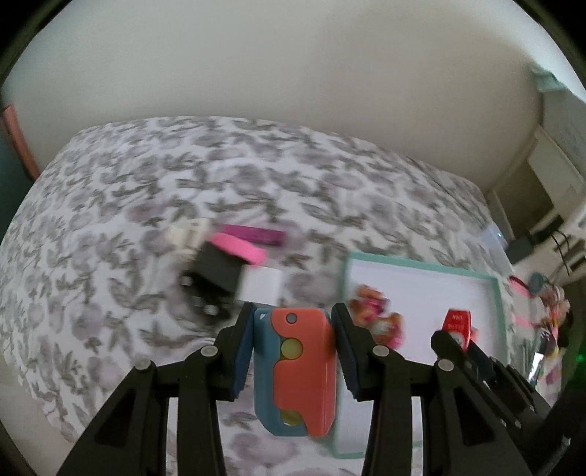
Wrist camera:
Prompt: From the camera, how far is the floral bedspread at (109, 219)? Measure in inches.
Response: It's roughly 11.0 in from the lens.

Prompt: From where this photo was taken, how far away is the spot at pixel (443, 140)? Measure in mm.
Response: Roughly 414 mm.

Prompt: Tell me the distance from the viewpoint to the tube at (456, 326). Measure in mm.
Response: The depth is 131 mm.

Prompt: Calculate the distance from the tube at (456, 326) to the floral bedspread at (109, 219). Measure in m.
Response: ~0.464 m

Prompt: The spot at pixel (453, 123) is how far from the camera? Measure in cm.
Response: Its depth is about 37.1 cm.

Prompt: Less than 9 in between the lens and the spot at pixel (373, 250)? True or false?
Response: false

